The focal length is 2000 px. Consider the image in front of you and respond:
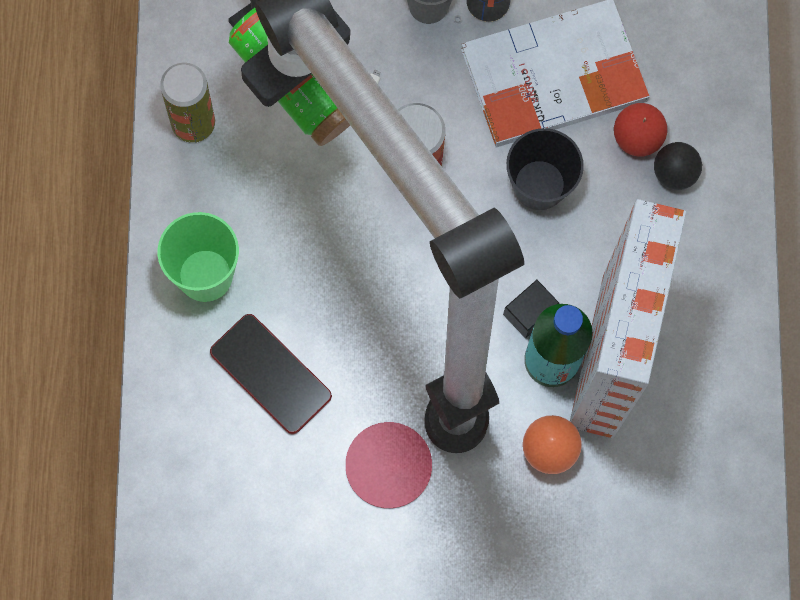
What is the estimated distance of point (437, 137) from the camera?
2.264 meters

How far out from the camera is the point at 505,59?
7.876 feet

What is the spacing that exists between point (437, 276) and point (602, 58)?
33.4 centimetres

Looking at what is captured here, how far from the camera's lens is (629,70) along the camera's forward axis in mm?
2400

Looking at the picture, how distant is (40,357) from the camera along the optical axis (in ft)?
10.340

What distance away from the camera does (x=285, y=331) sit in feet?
7.646

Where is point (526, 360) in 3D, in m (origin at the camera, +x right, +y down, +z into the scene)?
(0.146, 0.070, 2.301)

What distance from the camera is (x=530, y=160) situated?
2377 millimetres

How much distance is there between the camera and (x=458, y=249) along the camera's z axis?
1654mm

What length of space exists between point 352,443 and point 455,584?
19.9 centimetres

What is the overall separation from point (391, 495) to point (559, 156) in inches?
17.55

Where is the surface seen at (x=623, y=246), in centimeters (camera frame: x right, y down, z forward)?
(23.3, -5.6, 208.6)

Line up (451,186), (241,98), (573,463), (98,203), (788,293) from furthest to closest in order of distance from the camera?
(98,203)
(788,293)
(241,98)
(573,463)
(451,186)

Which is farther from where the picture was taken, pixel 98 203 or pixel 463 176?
pixel 98 203

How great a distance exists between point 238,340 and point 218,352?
0.027 meters

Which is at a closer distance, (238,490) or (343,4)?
(238,490)

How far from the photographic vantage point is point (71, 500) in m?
3.096
